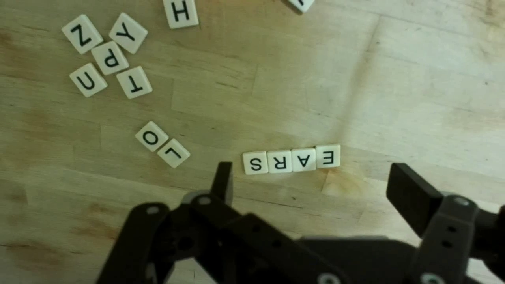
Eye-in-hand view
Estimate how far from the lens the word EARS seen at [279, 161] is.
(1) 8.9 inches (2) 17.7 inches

(1) 8.9 inches

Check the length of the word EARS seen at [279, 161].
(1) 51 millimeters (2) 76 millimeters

(2) 76 millimeters

